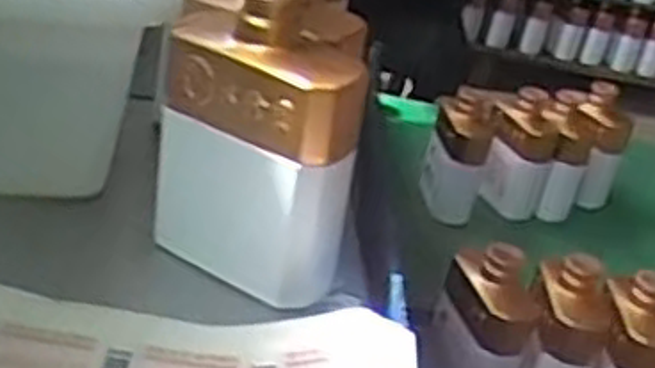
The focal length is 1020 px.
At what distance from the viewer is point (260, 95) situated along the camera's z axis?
20.32 inches

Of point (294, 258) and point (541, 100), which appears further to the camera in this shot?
point (541, 100)

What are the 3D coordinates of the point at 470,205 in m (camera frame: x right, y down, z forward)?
(0.209, 0.031, 1.521)

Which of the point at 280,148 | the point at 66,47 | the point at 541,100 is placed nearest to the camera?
the point at 280,148

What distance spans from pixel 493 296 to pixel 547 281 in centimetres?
6.3

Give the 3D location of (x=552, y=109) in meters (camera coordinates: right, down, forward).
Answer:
(0.315, -0.105, 1.463)

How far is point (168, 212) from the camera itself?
59.4 cm

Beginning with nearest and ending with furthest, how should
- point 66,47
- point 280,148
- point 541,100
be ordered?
point 280,148 < point 66,47 < point 541,100

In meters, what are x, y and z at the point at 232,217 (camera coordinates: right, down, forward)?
(-0.054, 0.019, 0.581)

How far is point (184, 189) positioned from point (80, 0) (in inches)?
4.77

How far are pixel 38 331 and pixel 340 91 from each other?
198mm

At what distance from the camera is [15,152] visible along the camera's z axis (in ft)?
2.10

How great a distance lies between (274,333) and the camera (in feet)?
1.78

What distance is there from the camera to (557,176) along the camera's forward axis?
4.831 feet

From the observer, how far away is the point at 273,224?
574mm

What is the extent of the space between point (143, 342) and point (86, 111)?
0.522 feet

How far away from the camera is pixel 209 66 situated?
53.0 cm

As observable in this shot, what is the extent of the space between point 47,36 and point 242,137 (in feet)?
0.45

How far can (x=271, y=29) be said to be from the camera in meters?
0.52

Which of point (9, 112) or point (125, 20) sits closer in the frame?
point (125, 20)

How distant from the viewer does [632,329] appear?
1000 millimetres

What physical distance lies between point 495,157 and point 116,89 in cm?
92.0
